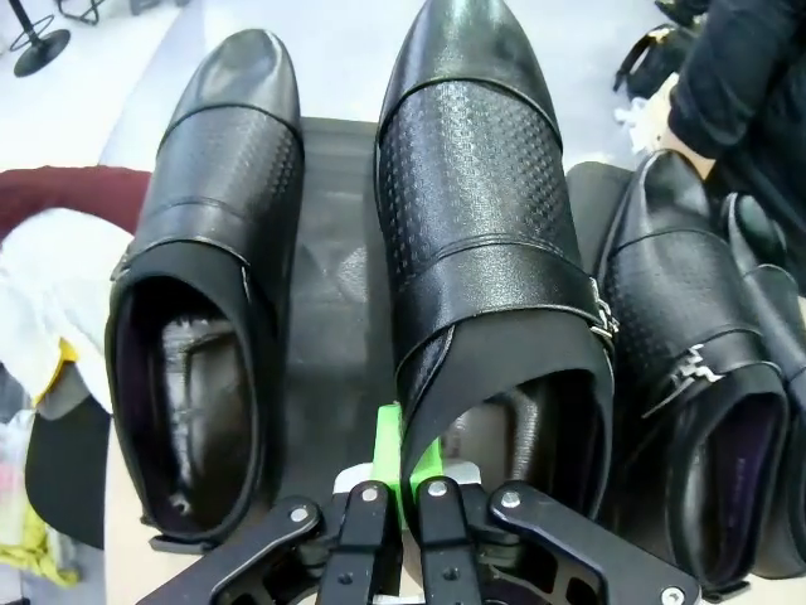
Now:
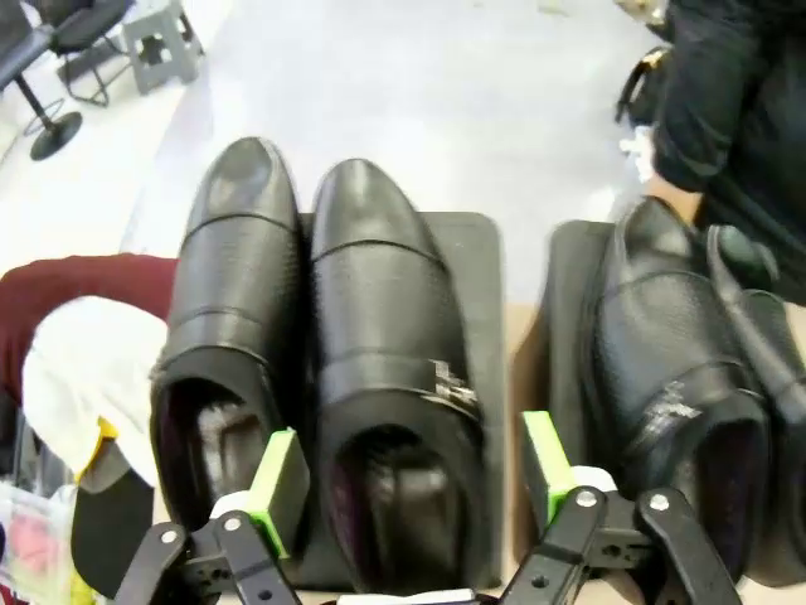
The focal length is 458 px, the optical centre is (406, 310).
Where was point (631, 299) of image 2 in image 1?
[650, 250]
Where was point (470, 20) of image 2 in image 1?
out of view
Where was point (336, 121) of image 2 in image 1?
[331, 54]
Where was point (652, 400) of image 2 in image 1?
[677, 360]
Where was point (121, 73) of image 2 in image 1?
out of view
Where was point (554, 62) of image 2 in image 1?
[560, 23]
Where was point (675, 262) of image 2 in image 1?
[695, 221]
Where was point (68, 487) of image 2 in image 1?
[26, 412]
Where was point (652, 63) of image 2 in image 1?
[659, 38]
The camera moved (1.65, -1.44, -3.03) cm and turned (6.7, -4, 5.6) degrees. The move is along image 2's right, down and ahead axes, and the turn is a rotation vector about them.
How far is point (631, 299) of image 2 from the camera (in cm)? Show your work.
Same point in image 1: (650, 250)
Lens distortion: too large to triangulate
Estimated depth ≈ 25.5 cm
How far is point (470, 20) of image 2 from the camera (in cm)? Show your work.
Same point in image 1: out of view, so can't triangulate
Estimated depth ≈ 213.4 cm
